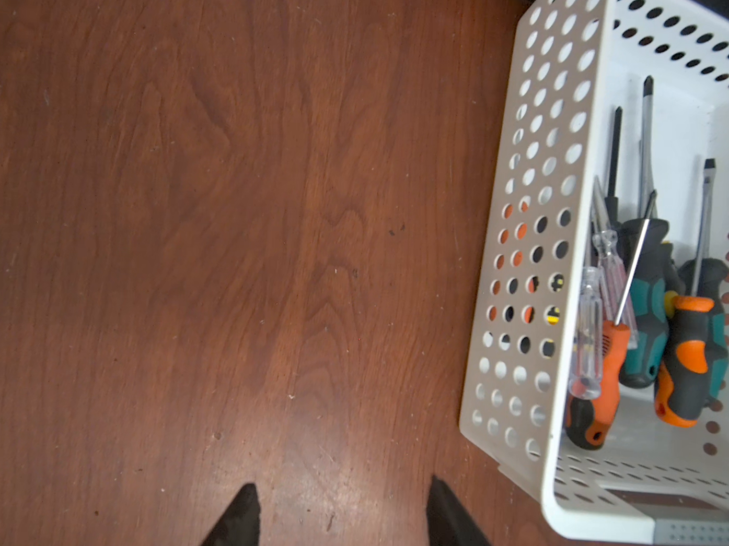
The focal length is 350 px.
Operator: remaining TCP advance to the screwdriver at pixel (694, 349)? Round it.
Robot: Approximately 12 cm
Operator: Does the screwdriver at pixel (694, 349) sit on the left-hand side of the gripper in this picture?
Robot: Nope
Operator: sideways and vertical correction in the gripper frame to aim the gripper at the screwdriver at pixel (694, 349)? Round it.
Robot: Right 23 cm and down 4 cm
